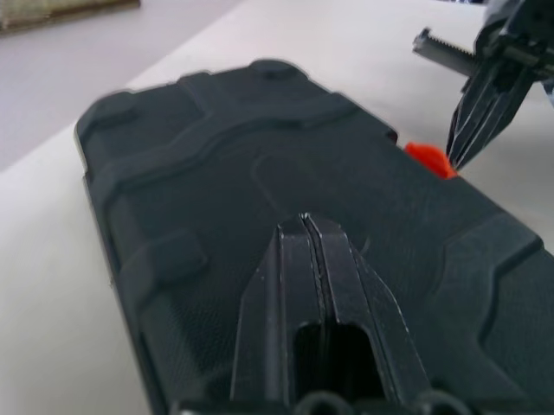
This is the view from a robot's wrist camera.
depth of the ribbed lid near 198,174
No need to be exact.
It's about 6 in away.
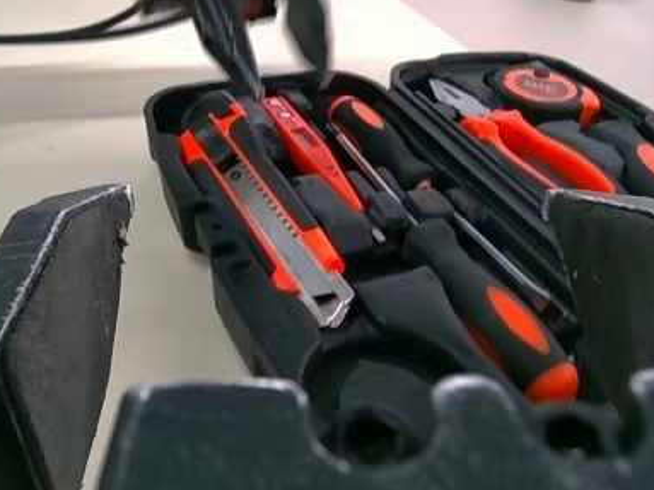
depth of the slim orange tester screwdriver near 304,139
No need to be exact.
It's about 13 in away.
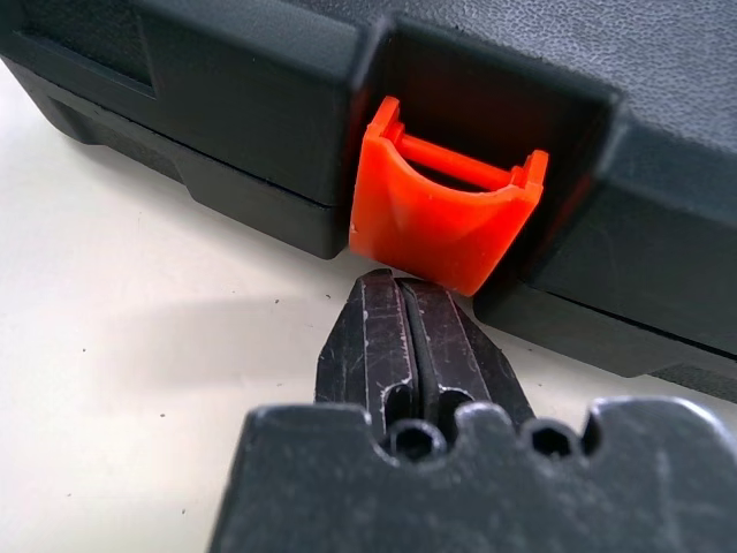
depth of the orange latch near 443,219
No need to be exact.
It's about 3 in away.
